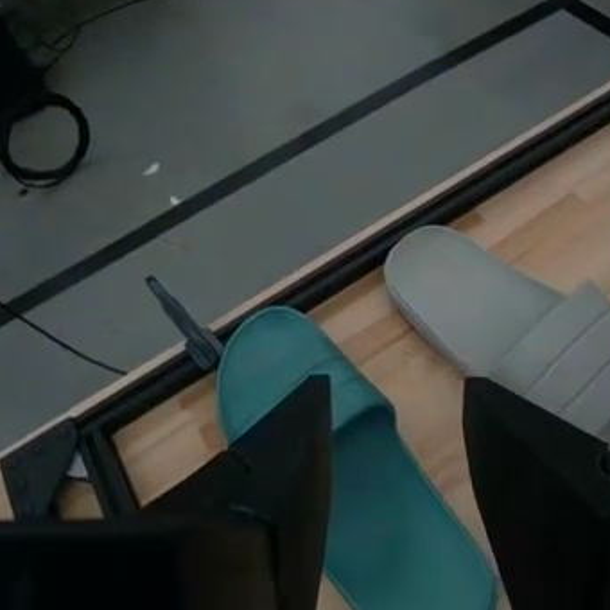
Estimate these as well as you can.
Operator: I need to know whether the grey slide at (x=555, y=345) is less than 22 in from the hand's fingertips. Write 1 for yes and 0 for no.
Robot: 1
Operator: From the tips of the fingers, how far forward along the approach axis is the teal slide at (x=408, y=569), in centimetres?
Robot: 17.7
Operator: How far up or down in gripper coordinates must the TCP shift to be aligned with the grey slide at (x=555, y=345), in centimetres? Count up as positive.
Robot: -9.3
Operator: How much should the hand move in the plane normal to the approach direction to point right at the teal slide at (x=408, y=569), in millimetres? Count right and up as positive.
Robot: [26, -211]
